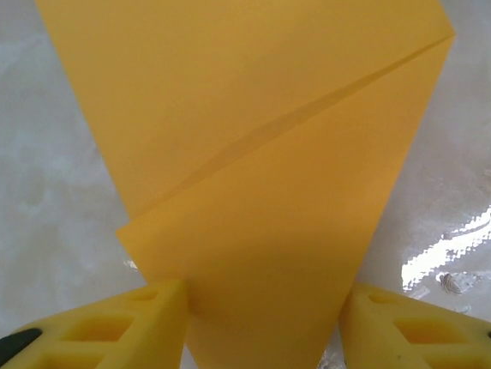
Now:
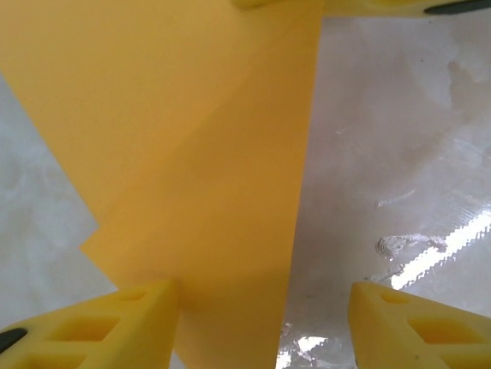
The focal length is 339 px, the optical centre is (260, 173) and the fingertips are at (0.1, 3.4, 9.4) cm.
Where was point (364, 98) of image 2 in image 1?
[438, 117]
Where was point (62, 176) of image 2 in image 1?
[90, 193]
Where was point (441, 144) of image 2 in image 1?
out of view
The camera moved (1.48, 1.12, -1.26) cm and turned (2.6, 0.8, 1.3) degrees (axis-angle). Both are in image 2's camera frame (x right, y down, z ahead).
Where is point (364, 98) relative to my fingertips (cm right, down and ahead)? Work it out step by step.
In image 1: (438, 117)
Lens distortion: small
Without the rotation = (438, 117) rotated by (-2.6, -0.8, -1.3) degrees = (430, 129)
Shift in x = 430 − 364 = 66 px
Pixels from centre = 430 − 260 = 170 px
Depth = (focal length × move right − pixels from centre × move ahead) / shift = (339 × 1.48 − 170 × (-1.26)) / 66 = (501.72 − (-214.2)) / 66 = 715.92 / 66 = 10.8 cm
Right of the camera = (x − centre x) × depth / focal length = (364 − 260) × 10.8 / 339 = 3.3 cm
Down from the camera = (y − centre y) × depth / focal length = (98 − 173) × 10.8 / 339 = -2.4 cm
Offset = (right, down, depth) − fingertips = (3.3, -2.4, 10.8) − (0.1, 3.4, 9.4) = (3.2, -5.8, 1.4) cm
Would the fingertips close on that exact spot? no
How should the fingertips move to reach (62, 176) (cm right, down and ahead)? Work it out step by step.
In image 1: (90, 193)
Lens distortion: small
Without the rotation = (90, 193) rotated by (-2.6, -0.8, -1.3) degrees = (84, 213)
Shift in y = 213 − 176 = 37 px
Pixels from centre = 213 − 173 = 40 px
Depth = (focal length × move down − pixels from centre × move ahead) / shift = (339 × 1.12 − 40 × (-1.26)) / 37 = (379.68 − (-50.4)) / 37 = 430.08 / 37 = 11.6 cm
Right of the camera = (x − centre x) × depth / focal length = (62 − 260) × 11.6 / 339 = -6.8 cm
Down from the camera = (y − centre y) × depth / focal length = (176 − 173) × 11.6 / 339 = 0.1 cm
Offset = (right, down, depth) − fingertips = (-6.8, 0.1, 11.6) − (0.1, 3.4, 9.4) = (-6.9, -3.3, 2.2) cm
Would the fingertips close on that exact spot? no
